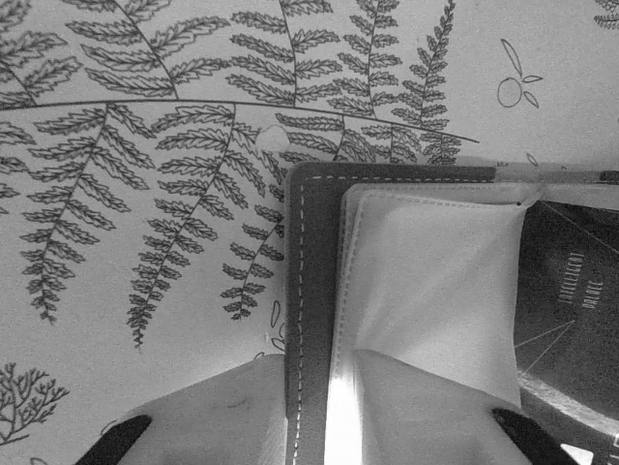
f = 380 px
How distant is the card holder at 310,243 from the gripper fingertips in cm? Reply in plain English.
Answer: It's 3.3cm.
